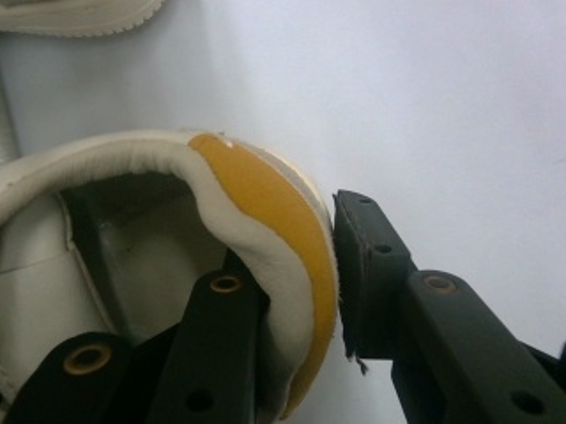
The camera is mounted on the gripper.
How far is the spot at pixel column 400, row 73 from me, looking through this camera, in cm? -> Depth: 12.6 cm.
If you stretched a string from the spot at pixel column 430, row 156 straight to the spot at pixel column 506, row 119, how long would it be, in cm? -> My estimate is 2.6 cm.
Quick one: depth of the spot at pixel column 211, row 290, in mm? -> Roughly 70 mm.
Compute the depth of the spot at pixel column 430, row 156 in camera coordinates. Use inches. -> 4.9 in, roughly.
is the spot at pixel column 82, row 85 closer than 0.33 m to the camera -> yes
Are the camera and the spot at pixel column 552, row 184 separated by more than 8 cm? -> yes
